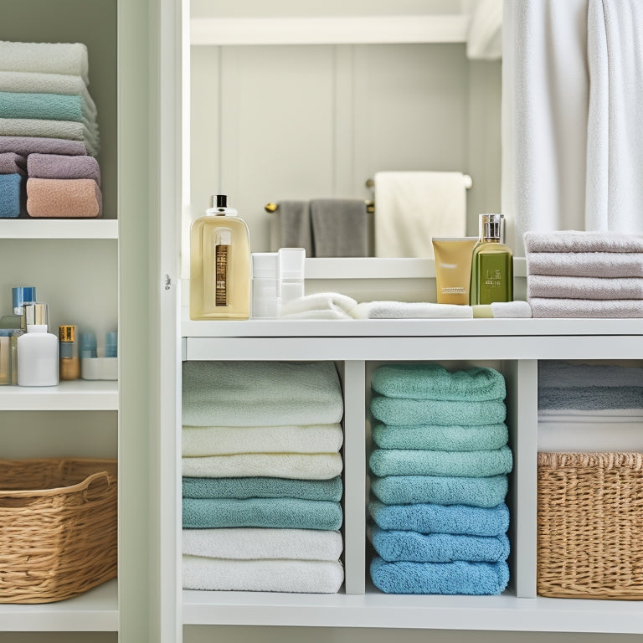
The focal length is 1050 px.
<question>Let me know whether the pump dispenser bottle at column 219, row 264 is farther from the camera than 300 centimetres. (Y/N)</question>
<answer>N.</answer>
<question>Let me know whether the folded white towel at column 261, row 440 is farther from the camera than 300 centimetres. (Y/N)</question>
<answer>N.</answer>
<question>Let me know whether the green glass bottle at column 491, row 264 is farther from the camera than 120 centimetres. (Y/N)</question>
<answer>Y.</answer>
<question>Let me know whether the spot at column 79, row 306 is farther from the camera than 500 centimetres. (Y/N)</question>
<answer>N.</answer>
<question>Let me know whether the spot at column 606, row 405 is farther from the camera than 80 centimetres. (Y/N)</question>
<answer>Y.</answer>
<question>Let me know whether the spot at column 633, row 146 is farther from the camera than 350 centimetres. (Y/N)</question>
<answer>N.</answer>
